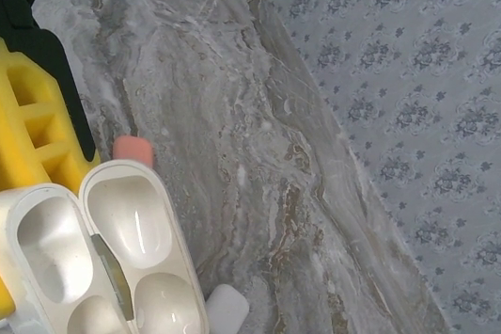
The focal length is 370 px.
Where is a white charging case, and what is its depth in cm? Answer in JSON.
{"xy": [70, 326], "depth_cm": 8.8}
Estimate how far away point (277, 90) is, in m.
0.598
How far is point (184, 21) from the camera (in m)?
0.561
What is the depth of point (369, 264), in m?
0.530
